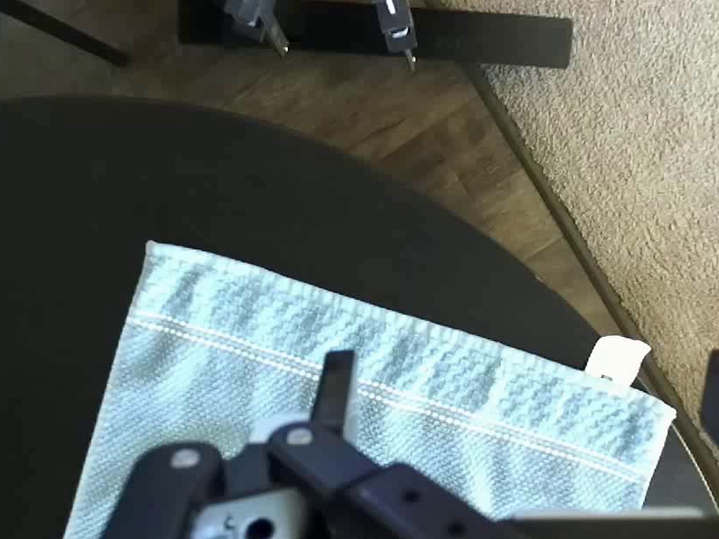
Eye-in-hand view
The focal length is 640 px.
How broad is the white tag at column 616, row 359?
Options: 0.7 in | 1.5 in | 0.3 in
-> 1.5 in
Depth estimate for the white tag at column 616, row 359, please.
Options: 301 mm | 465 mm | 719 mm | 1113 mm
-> 465 mm
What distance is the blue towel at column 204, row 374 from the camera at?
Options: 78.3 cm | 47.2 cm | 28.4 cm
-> 47.2 cm
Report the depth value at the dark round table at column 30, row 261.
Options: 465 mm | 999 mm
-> 465 mm
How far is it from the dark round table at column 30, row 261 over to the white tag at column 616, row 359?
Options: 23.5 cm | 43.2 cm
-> 43.2 cm
